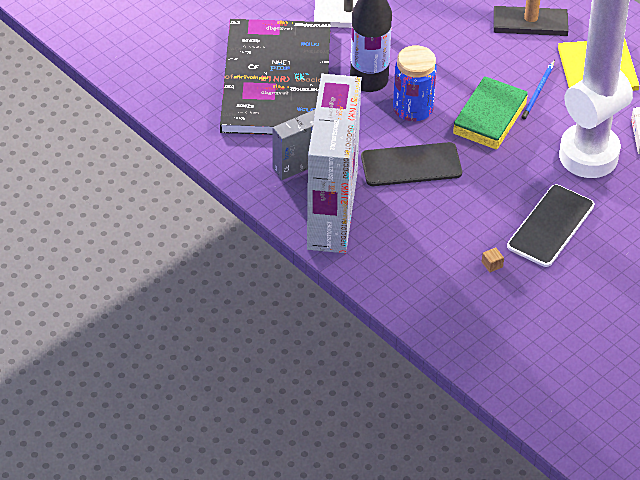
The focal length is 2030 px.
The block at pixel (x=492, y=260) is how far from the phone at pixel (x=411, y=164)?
about 0.23 m
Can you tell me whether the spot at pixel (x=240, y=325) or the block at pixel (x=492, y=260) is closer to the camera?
the block at pixel (x=492, y=260)
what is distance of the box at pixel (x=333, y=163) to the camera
about 2.78 m
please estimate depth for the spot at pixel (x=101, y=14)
about 3.24 m
